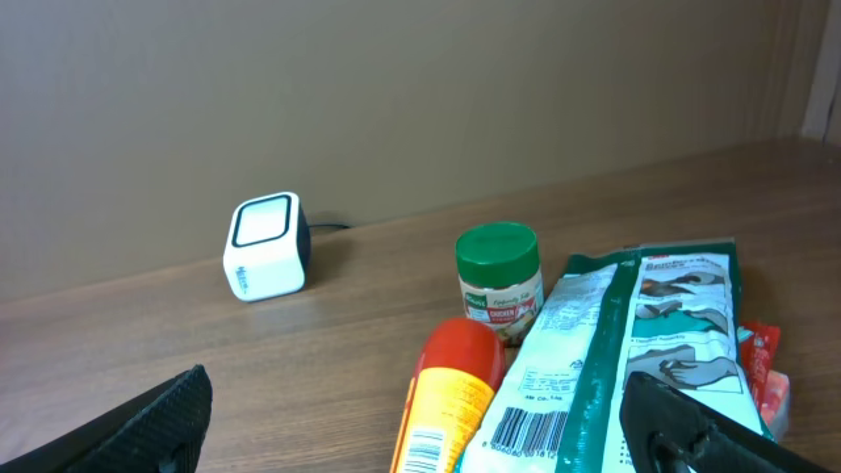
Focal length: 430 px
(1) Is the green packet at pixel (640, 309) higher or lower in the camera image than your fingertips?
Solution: higher
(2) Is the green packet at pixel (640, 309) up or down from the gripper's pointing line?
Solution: down
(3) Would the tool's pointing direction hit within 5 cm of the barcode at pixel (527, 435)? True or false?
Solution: false
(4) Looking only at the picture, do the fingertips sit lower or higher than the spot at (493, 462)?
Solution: higher
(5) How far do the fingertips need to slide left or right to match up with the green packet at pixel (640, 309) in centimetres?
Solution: 14.6 right
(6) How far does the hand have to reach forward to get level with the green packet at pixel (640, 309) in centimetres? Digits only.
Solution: 16.3
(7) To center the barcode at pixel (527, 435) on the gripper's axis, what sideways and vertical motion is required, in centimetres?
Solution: 5.7 right / 11.5 down
